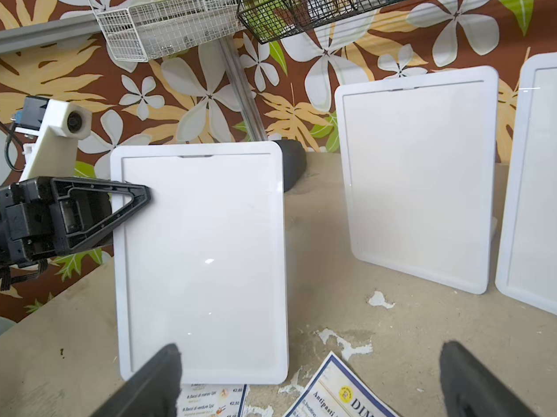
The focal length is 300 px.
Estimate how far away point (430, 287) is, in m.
0.350
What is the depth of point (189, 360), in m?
0.302
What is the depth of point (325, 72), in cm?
68.9
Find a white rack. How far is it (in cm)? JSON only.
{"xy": [148, 31], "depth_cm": 54.4}
